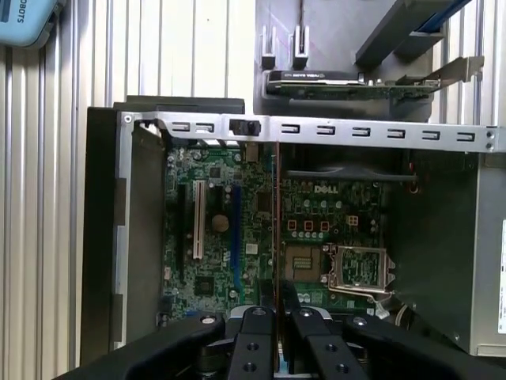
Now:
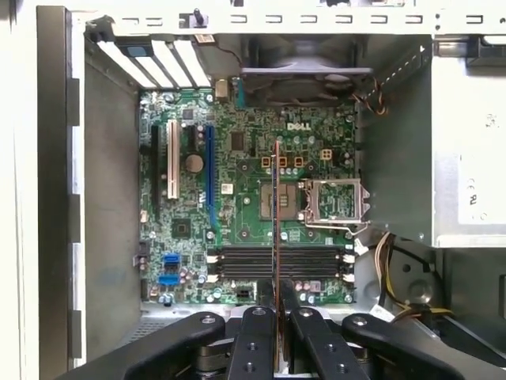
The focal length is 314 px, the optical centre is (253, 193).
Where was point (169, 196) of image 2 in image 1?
[194, 256]
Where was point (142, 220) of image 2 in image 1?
[166, 277]
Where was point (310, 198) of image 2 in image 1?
[334, 262]
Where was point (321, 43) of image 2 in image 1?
[370, 149]
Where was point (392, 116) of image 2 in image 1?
[426, 197]
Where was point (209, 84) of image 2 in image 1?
[238, 144]
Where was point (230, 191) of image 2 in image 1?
[254, 252]
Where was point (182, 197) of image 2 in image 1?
[206, 255]
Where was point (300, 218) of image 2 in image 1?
[323, 280]
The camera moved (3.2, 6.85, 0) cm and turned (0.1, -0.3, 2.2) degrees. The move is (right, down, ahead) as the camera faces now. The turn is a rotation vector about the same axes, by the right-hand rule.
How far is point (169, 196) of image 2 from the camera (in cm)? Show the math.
Same point in image 1: (194, 256)
Lens distortion: small
With the camera's turn undone = (194, 256) rotated by (-0.1, 0.3, -2.2) degrees = (198, 259)
Disparity in y = 259 - 196 = 63 px
Pixels from centre = 259 - 193 = 66 px
Depth = (focal length * move down - pixels from centre * move ahead) / disparity = (314 * 6.85 - 66 * 0) / 63 = (2150.9 - 0) / 63 = 2150.9 / 63 = 34.1 cm
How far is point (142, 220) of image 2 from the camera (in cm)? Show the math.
Same point in image 1: (166, 277)
Lens distortion: small
With the camera's turn undone = (166, 277) rotated by (-0.1, 0.3, -2.2) degrees = (171, 281)
Disparity in y = 281 - 220 = 61 px
Pixels from centre = 281 - 193 = 88 px
Depth = (focal length * move down - pixels from centre * move ahead) / disparity = (314 * 6.85 - 88 * 0) / 61 = (2150.9 - 0) / 61 = 2150.9 / 61 = 35.3 cm
